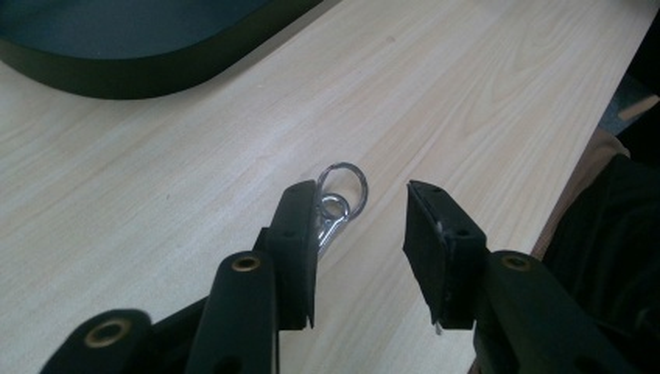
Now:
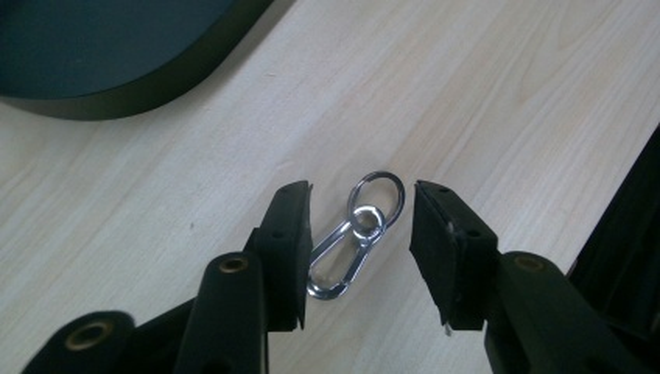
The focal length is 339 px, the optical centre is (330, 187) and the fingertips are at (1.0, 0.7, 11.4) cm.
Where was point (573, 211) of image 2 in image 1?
[516, 226]
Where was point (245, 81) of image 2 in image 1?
[237, 89]
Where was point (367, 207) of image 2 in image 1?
[334, 197]
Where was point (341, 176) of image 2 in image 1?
[313, 170]
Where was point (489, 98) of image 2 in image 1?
[440, 129]
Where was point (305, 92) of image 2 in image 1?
[288, 104]
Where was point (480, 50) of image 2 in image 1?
[432, 94]
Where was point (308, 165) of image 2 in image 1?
[285, 159]
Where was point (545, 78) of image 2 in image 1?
[484, 121]
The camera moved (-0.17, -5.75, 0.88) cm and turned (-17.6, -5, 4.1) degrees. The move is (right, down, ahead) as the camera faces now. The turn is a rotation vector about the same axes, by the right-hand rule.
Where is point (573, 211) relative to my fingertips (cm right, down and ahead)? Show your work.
Match in image 1: (516, 226)
Lens distortion: small
Corrected for the turn = (516, 226) rotated by (17.6, 5, -4.1) degrees = (559, 104)
Parallax in y = 104 - 211 = -107 px
Pixels from centre = 104 - 187 = -83 px
Depth = (focal length · move down - pixels from centre · move ahead) / parallax = (339 · (-5.75) - (-83) · 0.88) / (-107) = (-1949.25 - (-73.04)) / (-107) = -1876.21 / (-107) = 17.5 cm
Right of the camera ≈ 12.7 cm
Down from the camera ≈ 1.3 cm
From the fingertips = (right, down, depth) - fingertips = (12.7, 1.3, 17.5) - (1.0, 0.7, 11.4) = (11.7, 0.6, 6.1) cm
Between the fingers? no
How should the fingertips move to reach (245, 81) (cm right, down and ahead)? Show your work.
Match in image 1: (237, 89)
Lens distortion: small
Corrected for the turn = (237, 89) rotated by (17.6, 5, -4.1) degrees = (245, -28)
Parallax in y = -28 - 81 = -109 px
Pixels from centre = -28 - 187 = -215 px
Depth = (focal length · move down - pixels from centre · move ahead) / parallax = (339 · (-5.75) - (-215) · 0.88) / (-109) = (-1949.25 - (-189.2)) / (-109) = -1760.05 / (-109) = 16.1 cm
Right of the camera = (x - centre x) · depth / focal length = (245 - 330) · 16.1 / 339 = -4.0 cm
Down from the camera = (y - centre y) · depth / focal length = (81 - 187) · 16.1 / 339 = -5.0 cm
From the fingertips = (right, down, depth) - fingertips = (-4.0, -5.0, 16.1) - (1.0, 0.7, 11.4) = (-5.0, -5.7, 4.7) cm
Between the fingers? no
